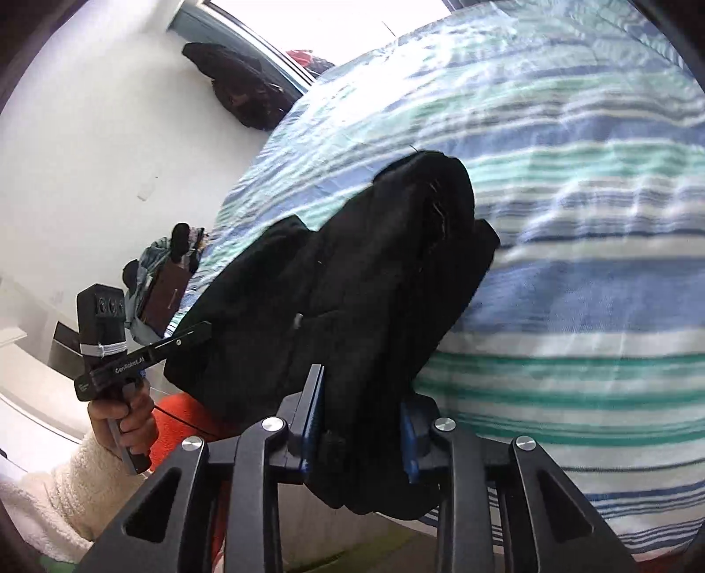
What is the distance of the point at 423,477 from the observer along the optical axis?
0.068 m

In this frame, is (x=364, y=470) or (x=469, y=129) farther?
(x=469, y=129)

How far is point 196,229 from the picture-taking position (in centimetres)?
161.9

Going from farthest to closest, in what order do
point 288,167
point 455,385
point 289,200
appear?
point 288,167 → point 289,200 → point 455,385

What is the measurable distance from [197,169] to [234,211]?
175.8cm

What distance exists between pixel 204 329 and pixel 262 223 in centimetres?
34.9

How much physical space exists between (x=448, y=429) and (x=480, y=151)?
0.274m

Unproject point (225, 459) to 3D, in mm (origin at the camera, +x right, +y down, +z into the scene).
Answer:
(-39, 47, 66)

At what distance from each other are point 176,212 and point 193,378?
2.182 metres

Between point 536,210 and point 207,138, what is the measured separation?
105.58 inches

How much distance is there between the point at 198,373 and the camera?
0.215 m

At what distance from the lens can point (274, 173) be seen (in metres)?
0.624

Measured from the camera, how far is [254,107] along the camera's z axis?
199.1 cm

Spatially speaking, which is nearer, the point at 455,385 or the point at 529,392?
the point at 529,392

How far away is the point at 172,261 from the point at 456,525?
188.4 centimetres

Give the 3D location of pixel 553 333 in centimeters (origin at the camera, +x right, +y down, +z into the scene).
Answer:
(11.5, 1.8, 12.7)

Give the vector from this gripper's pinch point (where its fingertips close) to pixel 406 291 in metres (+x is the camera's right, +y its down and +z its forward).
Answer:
(0.025, -0.043, 0.008)

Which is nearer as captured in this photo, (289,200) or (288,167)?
(289,200)

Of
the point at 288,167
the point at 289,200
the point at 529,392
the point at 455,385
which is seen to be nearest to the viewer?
the point at 529,392

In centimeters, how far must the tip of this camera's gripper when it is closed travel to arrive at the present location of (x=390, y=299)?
4.2

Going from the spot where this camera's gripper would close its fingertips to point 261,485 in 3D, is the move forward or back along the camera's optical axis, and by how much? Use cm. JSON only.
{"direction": "back", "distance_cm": 7.4}

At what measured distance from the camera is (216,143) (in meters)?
1.949

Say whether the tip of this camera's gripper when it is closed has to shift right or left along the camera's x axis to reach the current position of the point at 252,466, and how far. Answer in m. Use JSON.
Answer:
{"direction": "left", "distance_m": 0.029}

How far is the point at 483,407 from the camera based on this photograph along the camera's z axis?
136mm

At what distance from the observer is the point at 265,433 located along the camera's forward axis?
76mm

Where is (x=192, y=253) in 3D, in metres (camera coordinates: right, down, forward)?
(-1.105, -0.343, 1.587)

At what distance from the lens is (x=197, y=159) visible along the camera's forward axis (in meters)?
1.834
